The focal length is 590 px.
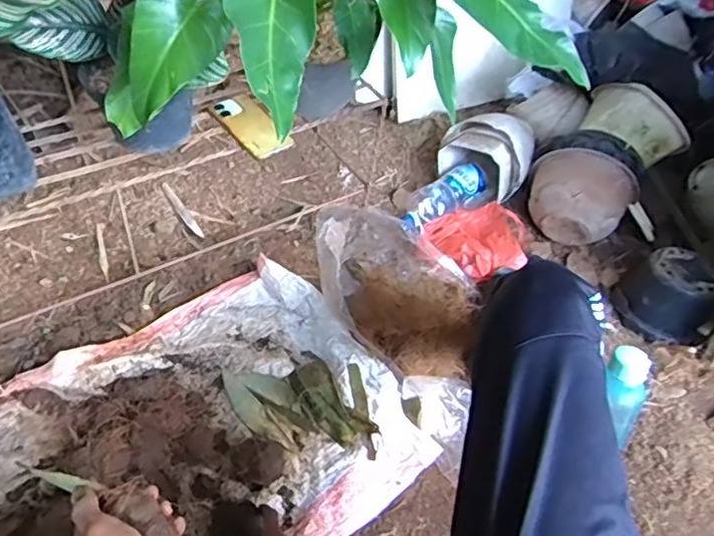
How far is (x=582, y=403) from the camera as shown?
0.517 m

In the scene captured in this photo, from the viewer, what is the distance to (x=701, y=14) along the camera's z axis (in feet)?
5.221

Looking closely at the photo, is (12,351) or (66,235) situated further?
(66,235)

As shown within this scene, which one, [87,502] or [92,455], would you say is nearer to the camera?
[87,502]

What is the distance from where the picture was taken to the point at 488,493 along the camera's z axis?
510 millimetres

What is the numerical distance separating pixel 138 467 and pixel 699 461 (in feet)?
2.793

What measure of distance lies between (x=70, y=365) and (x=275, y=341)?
33.8 centimetres

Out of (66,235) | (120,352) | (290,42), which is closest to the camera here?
(290,42)

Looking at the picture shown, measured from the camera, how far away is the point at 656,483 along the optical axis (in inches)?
36.40

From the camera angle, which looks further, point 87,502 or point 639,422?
point 639,422

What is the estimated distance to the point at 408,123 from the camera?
1584 mm

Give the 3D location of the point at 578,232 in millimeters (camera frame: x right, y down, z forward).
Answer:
(456, -73, 1242)

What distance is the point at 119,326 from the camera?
3.430ft

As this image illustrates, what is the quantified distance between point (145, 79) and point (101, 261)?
571 mm

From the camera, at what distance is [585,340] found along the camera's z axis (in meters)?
0.549

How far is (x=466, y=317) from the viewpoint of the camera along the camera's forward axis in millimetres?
1020

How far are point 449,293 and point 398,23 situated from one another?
0.500 metres

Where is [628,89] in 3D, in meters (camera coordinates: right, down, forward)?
(0.575, -0.379, 1.279)

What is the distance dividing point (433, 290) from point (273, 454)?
366mm

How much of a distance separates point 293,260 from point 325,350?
261 mm

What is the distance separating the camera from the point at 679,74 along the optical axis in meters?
1.315

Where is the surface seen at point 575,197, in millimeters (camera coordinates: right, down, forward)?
(431, -139, 1190)

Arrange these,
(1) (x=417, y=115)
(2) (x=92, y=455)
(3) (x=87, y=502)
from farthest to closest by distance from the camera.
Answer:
(1) (x=417, y=115) > (2) (x=92, y=455) > (3) (x=87, y=502)
